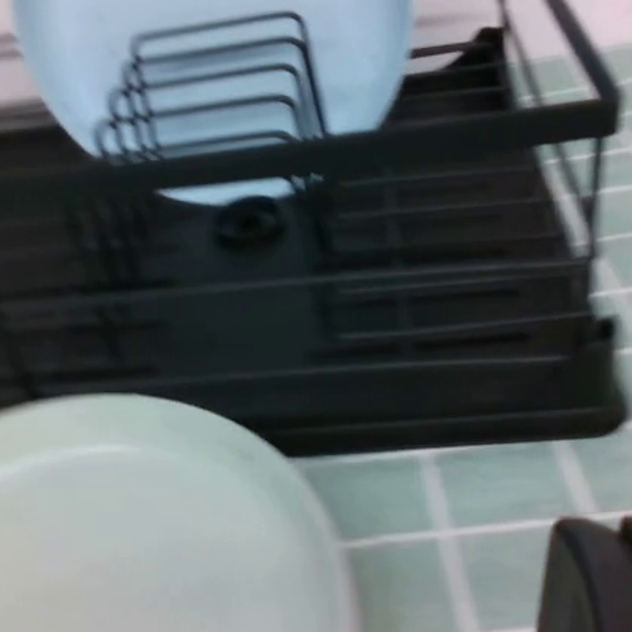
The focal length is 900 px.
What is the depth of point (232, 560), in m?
0.274
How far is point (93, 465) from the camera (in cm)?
31.1
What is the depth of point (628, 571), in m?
0.096
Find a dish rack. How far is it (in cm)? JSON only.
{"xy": [444, 294], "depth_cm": 35.6}
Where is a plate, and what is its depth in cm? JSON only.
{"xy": [81, 12], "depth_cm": 45.2}
